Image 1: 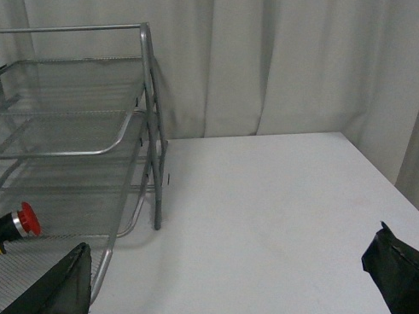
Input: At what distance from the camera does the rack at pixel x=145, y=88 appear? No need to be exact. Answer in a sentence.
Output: The scene depth at the rack at pixel x=145, y=88 is 490mm.
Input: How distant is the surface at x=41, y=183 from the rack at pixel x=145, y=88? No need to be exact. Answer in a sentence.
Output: The segment joining the rack at pixel x=145, y=88 and the surface at x=41, y=183 has a length of 278mm.
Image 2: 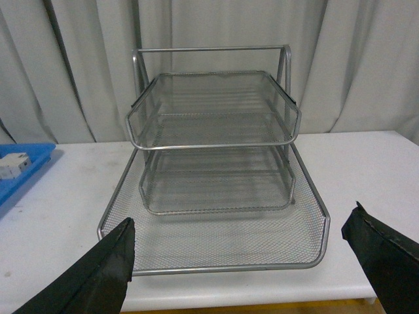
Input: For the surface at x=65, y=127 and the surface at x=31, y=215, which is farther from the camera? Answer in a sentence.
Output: Given the surface at x=65, y=127 and the surface at x=31, y=215, the farther one from the lens is the surface at x=65, y=127.
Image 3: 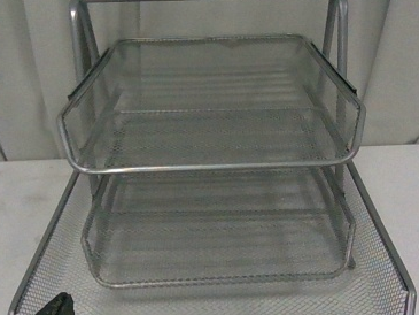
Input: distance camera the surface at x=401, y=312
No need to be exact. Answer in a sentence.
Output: Seen from the camera, the surface at x=401, y=312 lies at a depth of 282mm.
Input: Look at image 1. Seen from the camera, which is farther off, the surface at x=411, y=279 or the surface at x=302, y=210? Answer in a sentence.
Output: Given the surface at x=411, y=279 and the surface at x=302, y=210, the farther one from the lens is the surface at x=302, y=210.
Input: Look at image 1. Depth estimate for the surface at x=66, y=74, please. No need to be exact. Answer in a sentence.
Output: Measured from the camera, the surface at x=66, y=74 is 631mm away.
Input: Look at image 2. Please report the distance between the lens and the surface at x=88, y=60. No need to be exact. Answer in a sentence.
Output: From where the picture was taken, the surface at x=88, y=60 is about 607mm away.
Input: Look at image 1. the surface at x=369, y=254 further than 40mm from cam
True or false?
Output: True.
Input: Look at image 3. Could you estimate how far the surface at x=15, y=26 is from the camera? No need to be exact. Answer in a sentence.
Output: The distance between the camera and the surface at x=15, y=26 comes out to 634mm.
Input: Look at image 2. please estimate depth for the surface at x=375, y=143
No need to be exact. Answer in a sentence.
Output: The surface at x=375, y=143 has a depth from the camera of 708mm.
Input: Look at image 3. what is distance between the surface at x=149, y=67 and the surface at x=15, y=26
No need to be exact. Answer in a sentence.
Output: Between the surface at x=149, y=67 and the surface at x=15, y=26, the distance is 190mm.
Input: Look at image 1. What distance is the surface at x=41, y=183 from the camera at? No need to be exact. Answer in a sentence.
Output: The distance from the camera to the surface at x=41, y=183 is 595mm.
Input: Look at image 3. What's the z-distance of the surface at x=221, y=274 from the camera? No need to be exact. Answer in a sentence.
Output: The range from the camera to the surface at x=221, y=274 is 494mm.
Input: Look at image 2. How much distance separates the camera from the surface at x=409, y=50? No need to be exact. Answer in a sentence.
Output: From where the picture was taken, the surface at x=409, y=50 is about 601mm away.
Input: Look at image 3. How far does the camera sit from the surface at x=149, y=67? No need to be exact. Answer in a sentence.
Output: The surface at x=149, y=67 appears at a camera distance of 677mm.
